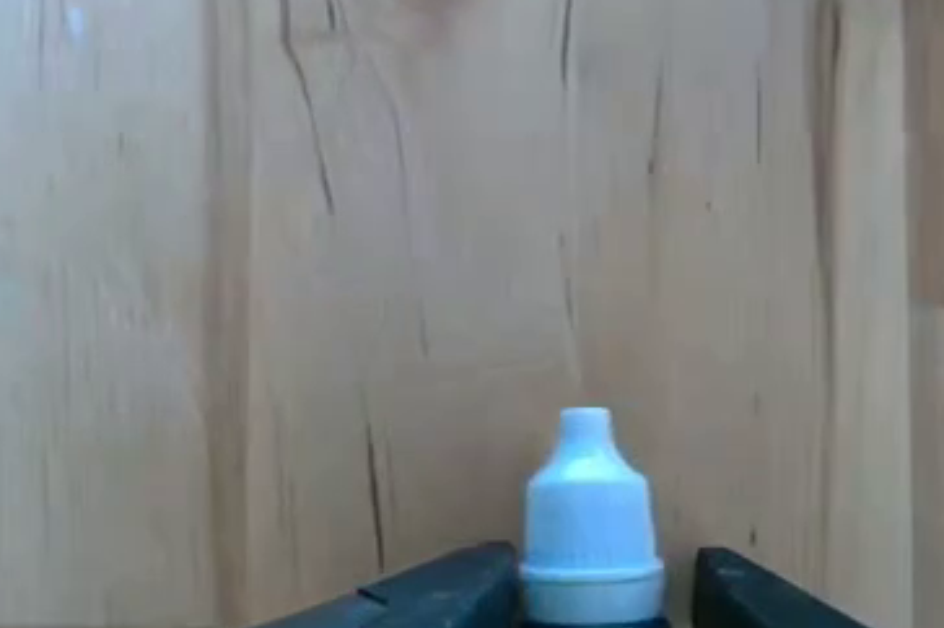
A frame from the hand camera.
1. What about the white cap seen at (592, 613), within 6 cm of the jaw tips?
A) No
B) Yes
B
